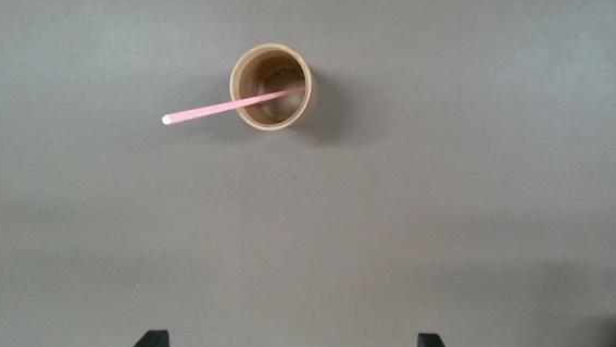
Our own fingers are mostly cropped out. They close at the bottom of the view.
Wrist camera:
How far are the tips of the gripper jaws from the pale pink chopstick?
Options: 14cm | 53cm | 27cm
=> 27cm
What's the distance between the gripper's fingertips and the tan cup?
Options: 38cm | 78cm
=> 38cm
